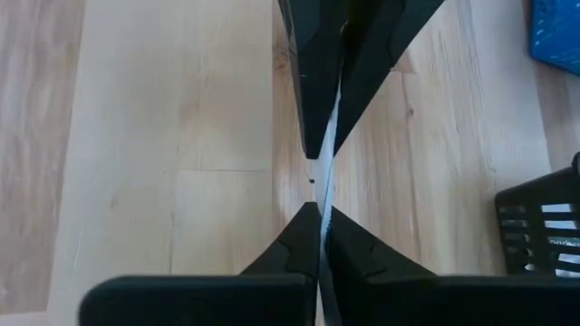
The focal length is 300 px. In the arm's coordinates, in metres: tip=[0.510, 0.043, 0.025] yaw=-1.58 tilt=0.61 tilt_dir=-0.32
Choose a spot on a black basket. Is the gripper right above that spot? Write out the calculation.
Black basket: at (536, 205)
Where the gripper would land: (298, 217)
Error right in the picture ≈ 0.101 m
Error up in the picture ≈ 0.005 m
Picture right, in the arm's axes = (cos(yaw), sin(yaw)) = (cos(-1.58), sin(-1.58)) = (-0.009, -1.000)
Picture up, in the arm's axes = (-sin(yaw), cos(yaw)) = (1.000, -0.009)
Move = error right × picture right + error up × picture up = 0.101 × (-0.009, -1.000) + 0.005 × (1.000, -0.009) = (0.004, -0.101) m
New position = tip + move = (0.510, 0.043) + (0.004, -0.101) = (0.514, -0.058) m
Distance to move = √(0.004² + (-0.101)²) = 0.101 m
Lined up (within 0.02 m)? 0.101 ≥ 0.02, so no
